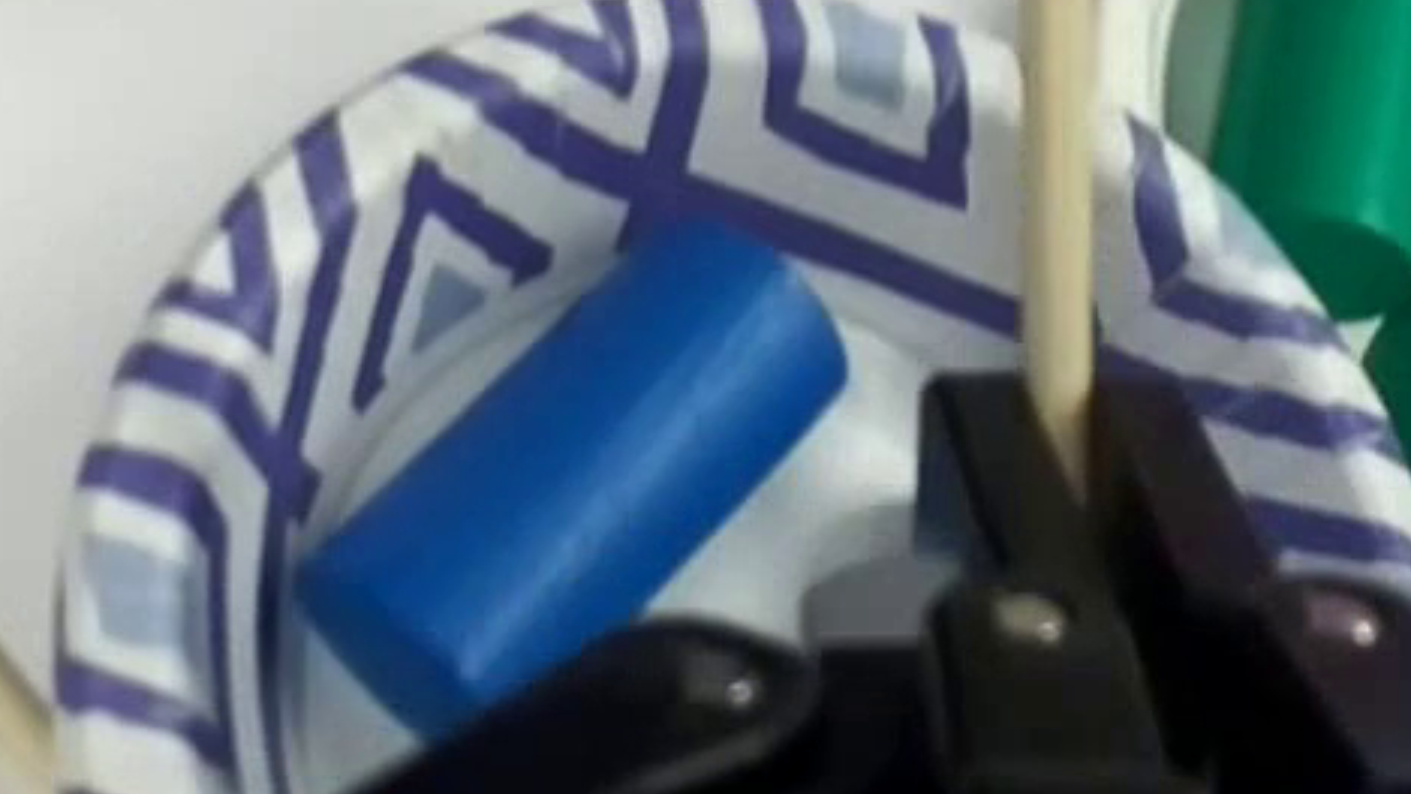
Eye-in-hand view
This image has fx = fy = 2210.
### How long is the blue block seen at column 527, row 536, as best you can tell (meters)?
0.064 m.

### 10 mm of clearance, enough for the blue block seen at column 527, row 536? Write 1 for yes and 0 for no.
0

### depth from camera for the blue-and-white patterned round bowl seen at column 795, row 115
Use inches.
10.0 in.

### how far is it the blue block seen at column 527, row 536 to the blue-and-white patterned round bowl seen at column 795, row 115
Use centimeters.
6.1 cm.

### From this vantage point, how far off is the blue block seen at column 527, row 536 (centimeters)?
22.7 cm.

